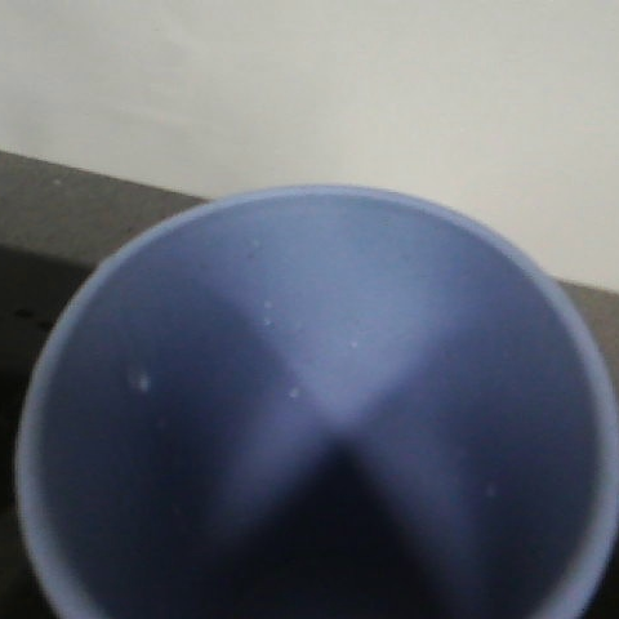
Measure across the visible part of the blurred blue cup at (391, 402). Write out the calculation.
True size ≈ 8.2 cm
Opposite edges: (25, 402), (617, 402)
Size in the image = 617 - 25 = 592 px
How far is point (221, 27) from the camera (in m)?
0.37
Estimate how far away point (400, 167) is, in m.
0.41
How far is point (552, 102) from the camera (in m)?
0.38
